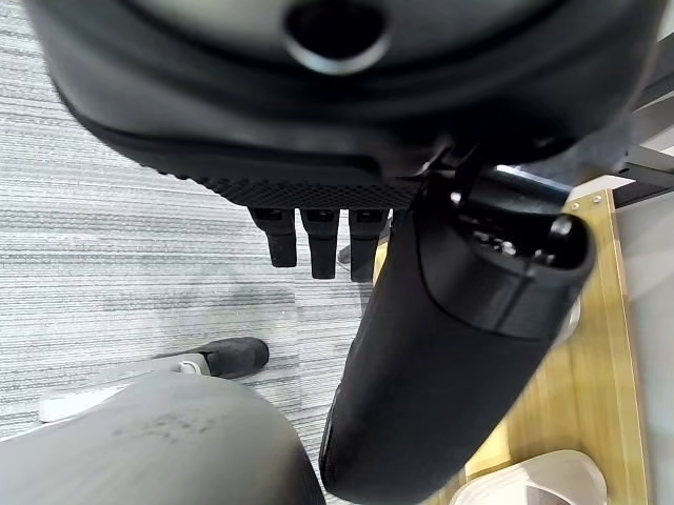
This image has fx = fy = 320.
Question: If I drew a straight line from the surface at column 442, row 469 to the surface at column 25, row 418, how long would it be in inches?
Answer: Close to 26.0 inches.

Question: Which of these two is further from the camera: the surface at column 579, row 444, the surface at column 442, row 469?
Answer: The surface at column 579, row 444 is the more distant one.

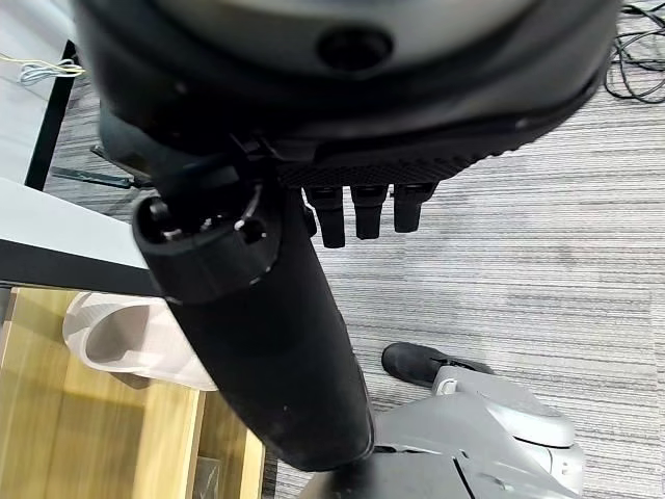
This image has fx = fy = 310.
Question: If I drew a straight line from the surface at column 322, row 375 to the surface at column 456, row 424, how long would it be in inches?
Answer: Close to 5.6 inches.

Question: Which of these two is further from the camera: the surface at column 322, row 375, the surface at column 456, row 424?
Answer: The surface at column 456, row 424 is the more distant one.

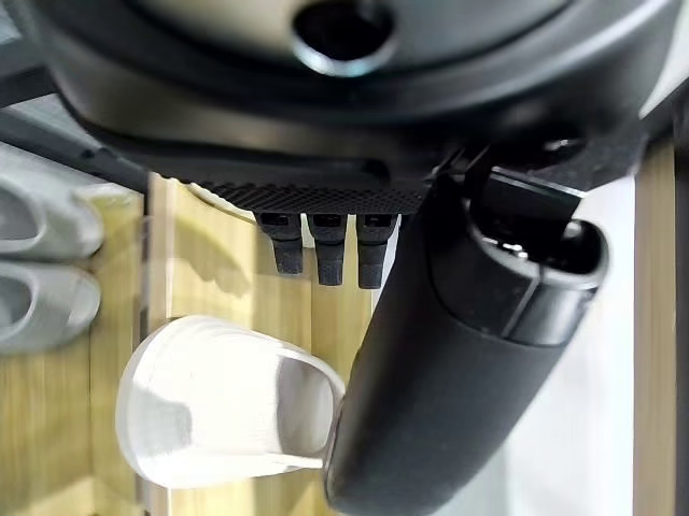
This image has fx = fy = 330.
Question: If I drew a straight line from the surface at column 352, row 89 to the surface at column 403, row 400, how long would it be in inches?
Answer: Close to 2.2 inches.

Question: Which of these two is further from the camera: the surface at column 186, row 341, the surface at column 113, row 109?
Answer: The surface at column 186, row 341 is the more distant one.

